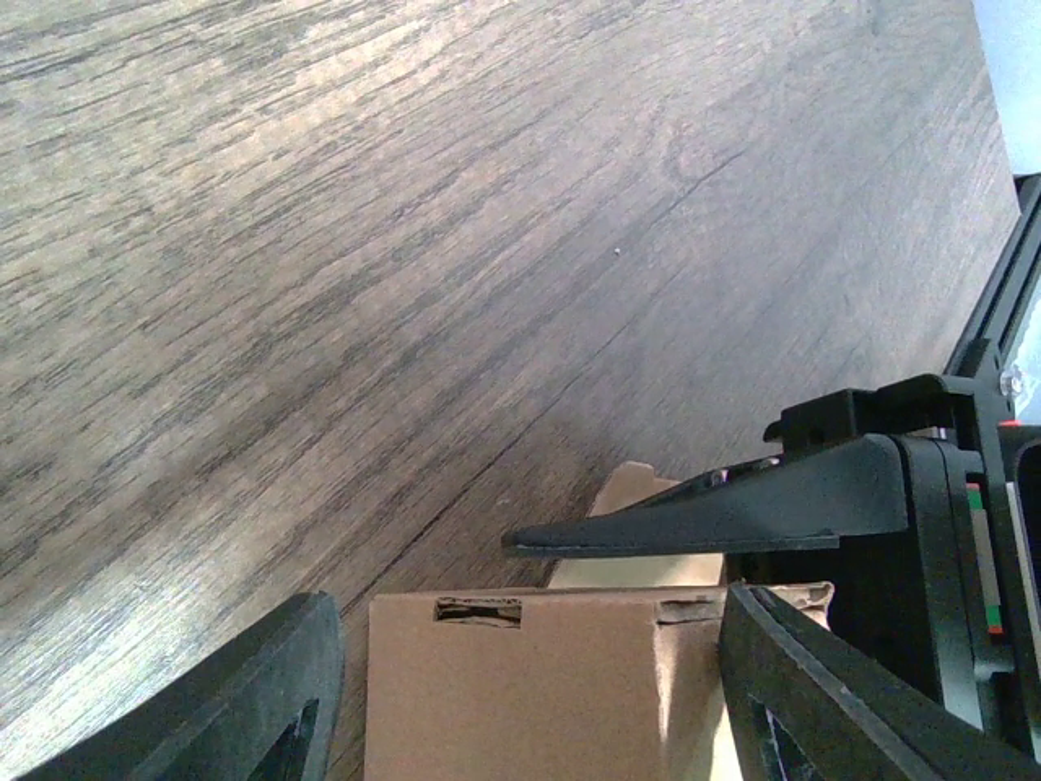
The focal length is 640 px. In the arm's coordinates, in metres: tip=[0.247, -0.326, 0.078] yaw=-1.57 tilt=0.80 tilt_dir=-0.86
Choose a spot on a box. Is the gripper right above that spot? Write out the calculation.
Box: pixel (573, 684)
Going straight down, the gripper lands at: (347, 556)
Offset right in the image ≈ 0.006 m
Offset up in the image ≈ -0.009 m
Image right, in the arm's axes = (cos(yaw), sin(yaw)) = (cos(-1.57), sin(-1.57)) = (0.001, -1.000)
Image up, in the arm's axes = (-sin(yaw), cos(yaw)) = (1.000, 0.001)
Move = offset right × image right + offset up × image up = 0.006 × (0.001, -1.000) + (-0.009) × (1.000, 0.001) = (-0.009, -0.006) m
New position = tip + move = (0.247, -0.326) + (-0.009, -0.006) = (0.238, -0.332) m
Distance to move = √((-0.009)² + (-0.006)²) = 0.011 m
Lined up (within 0.02 m)? 0.011 < 0.02, so yes
